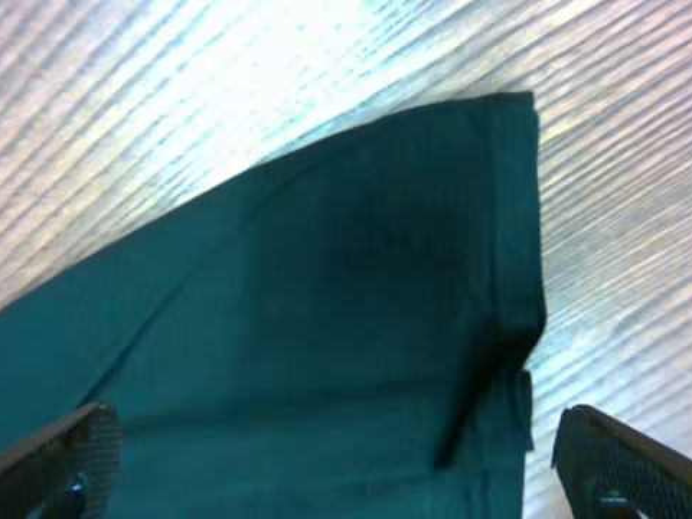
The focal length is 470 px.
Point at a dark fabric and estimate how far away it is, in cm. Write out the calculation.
Pixel: (299, 330)
Edge pixels: (9, 306), (542, 306)
Size in the image = 542 - 9 = 533 px
Actual size ≈ 26.3 cm
Depth = focal length · actual size / size in the image = 470 · 26.3 / 533 = 23.2 cm
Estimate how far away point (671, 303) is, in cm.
22.1
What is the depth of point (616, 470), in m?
0.076
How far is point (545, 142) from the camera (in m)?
0.203
